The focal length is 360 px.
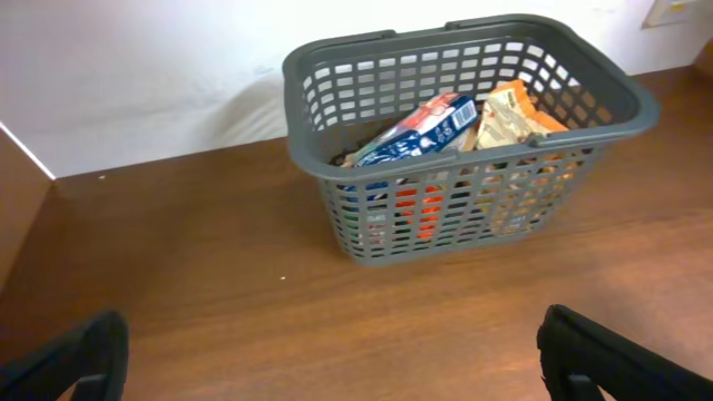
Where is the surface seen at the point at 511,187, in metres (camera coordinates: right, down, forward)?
(0.197, -0.017, 0.460)

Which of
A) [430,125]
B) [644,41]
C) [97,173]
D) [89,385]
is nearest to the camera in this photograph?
[89,385]

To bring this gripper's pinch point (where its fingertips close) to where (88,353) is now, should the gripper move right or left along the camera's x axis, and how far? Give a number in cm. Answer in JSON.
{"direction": "left", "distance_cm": 4.3}

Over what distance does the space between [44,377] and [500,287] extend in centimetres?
60.7

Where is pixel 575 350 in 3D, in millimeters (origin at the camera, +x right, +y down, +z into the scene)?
(52, 36, 86)

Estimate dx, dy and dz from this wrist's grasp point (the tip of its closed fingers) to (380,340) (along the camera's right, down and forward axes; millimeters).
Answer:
(35, 173, 442)

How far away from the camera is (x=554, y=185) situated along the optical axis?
475 millimetres

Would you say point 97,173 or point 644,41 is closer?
point 97,173

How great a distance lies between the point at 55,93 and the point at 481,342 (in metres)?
0.86

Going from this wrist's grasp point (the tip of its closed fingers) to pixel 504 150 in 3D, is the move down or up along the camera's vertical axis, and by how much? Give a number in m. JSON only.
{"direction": "up", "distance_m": 0.088}

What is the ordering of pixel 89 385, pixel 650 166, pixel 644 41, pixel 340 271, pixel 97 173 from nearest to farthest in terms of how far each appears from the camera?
pixel 89 385, pixel 340 271, pixel 650 166, pixel 97 173, pixel 644 41

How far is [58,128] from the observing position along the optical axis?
28.25 inches

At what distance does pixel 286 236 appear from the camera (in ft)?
2.18

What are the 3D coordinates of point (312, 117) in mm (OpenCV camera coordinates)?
(-72, -134, 579)

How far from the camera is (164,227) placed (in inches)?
27.31

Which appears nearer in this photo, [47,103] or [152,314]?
[152,314]

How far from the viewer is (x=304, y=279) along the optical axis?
0.61m

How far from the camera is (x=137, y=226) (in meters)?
0.70

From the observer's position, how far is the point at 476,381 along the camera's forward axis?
0.49 metres

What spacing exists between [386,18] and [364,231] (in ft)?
1.45

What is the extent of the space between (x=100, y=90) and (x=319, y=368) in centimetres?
64.5

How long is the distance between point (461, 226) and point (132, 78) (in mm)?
653

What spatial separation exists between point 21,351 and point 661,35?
1.42m

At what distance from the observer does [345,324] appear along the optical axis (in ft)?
1.82

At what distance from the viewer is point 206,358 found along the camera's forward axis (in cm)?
53.2

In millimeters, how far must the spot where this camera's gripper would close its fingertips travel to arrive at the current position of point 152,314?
48

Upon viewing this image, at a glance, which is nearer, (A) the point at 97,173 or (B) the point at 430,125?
(B) the point at 430,125
